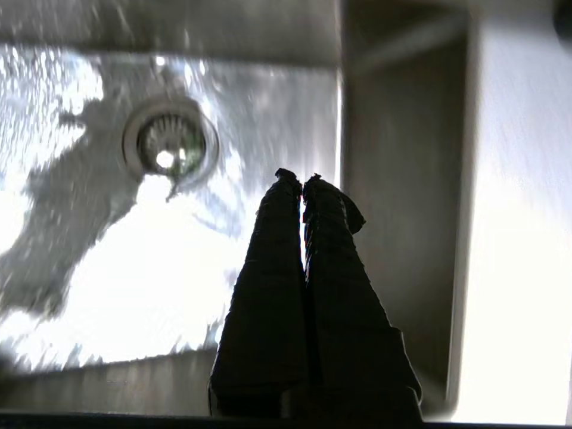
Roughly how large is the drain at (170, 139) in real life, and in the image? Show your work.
Physical size ≈ 11.2 cm
Opposite edges: (128, 123), (215, 157)
Size in the image = √((215 - 128)² + (157 - 123)²) = 93 px
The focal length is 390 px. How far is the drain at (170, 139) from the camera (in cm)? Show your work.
Depth = focal length · physical size / size in the image = 390 · 11.2 / 93 = 47.0 cm
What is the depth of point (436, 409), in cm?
39.7
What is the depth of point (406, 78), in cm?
40.4
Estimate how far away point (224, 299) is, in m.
0.532
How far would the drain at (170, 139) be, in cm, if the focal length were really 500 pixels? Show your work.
Depth = focal length · physical size / size in the image = 500 · 11.2 / 93 = 60.2 cm
